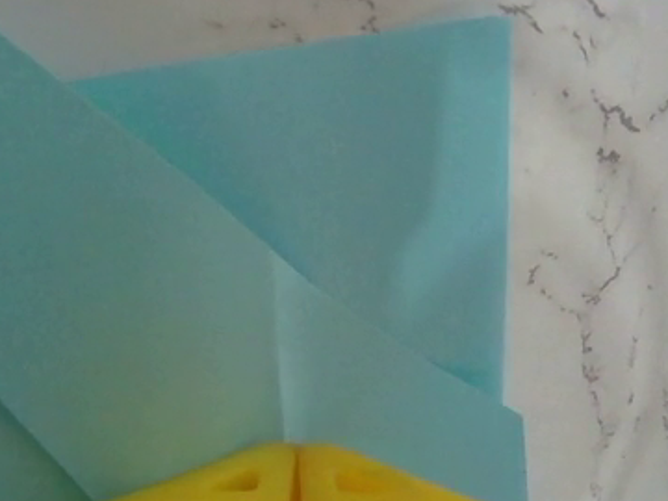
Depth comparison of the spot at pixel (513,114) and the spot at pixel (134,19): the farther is the spot at pixel (513,114).
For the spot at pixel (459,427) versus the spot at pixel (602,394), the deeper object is the spot at pixel (602,394).
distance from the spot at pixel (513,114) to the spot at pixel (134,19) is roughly 58 mm
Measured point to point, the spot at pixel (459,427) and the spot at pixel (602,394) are 46 mm apart.
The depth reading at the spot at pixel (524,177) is 110 mm.
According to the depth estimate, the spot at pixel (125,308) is 72 mm from the camera.
